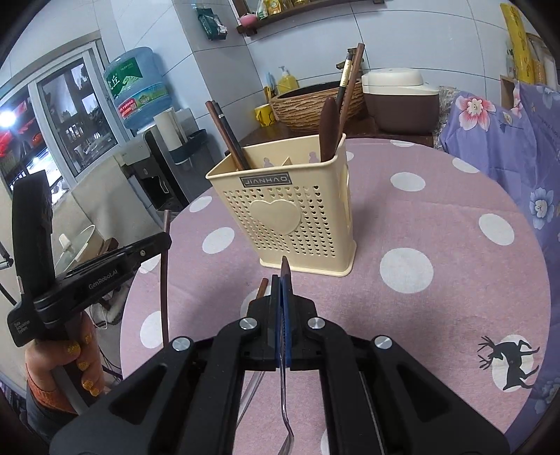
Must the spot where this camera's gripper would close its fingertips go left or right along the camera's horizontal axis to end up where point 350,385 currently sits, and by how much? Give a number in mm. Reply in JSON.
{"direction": "right", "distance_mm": 20}

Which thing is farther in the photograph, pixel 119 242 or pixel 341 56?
pixel 119 242

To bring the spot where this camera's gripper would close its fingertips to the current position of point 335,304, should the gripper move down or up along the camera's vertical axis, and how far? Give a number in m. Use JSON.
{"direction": "down", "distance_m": 0.054}

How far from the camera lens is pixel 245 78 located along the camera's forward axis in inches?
36.08

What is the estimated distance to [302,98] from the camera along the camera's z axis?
23.91 inches

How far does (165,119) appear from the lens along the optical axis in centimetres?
67.7

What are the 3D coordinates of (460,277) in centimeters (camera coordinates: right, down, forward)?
(22.1, 6.2, 18.8)

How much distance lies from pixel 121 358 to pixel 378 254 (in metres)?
0.45

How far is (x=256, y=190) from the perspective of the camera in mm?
208

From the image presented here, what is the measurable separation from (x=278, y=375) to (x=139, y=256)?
178 mm

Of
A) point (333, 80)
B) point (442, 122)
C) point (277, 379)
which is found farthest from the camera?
point (333, 80)

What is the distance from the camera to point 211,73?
73.8cm

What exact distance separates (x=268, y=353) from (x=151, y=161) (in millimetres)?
955

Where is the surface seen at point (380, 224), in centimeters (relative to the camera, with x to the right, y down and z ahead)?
(15.2, -0.2, 30.0)

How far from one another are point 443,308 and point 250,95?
1157 mm

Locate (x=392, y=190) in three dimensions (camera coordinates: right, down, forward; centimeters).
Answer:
(20.5, -6.5, 34.9)

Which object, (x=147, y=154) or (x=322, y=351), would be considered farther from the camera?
(x=147, y=154)

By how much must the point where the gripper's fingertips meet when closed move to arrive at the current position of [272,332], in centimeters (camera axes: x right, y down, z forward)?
(-0.4, 0.6, -5.0)

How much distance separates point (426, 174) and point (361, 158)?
16.6 centimetres

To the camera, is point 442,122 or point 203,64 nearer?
point 442,122

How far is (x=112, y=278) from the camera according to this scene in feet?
0.35

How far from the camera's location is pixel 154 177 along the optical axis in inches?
36.40

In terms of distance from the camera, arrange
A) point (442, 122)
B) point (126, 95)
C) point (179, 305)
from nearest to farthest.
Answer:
point (179, 305) < point (442, 122) < point (126, 95)

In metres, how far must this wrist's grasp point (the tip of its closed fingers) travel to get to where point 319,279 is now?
0.15

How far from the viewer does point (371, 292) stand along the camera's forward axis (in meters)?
0.23

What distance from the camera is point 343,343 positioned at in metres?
0.07

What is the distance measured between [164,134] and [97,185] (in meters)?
0.49
